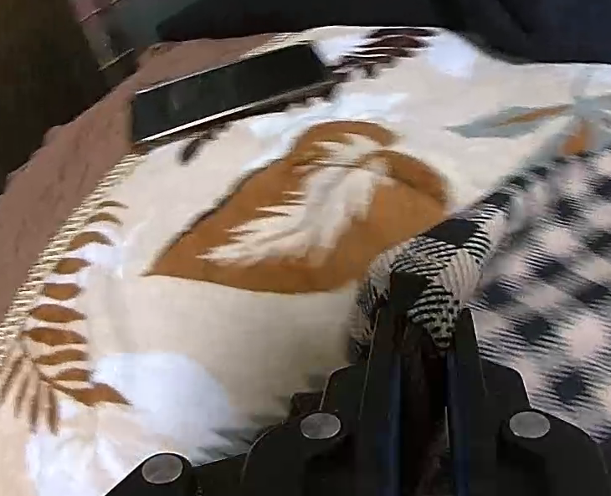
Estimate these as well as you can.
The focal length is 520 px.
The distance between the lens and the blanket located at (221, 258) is 27.1 cm.
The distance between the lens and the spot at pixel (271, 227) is 27.5 cm.
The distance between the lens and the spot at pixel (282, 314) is 23.8 cm.
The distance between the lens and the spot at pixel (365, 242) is 24.3 cm.
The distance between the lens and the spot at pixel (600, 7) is 28.9 cm.
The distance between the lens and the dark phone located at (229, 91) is 38.0 cm.
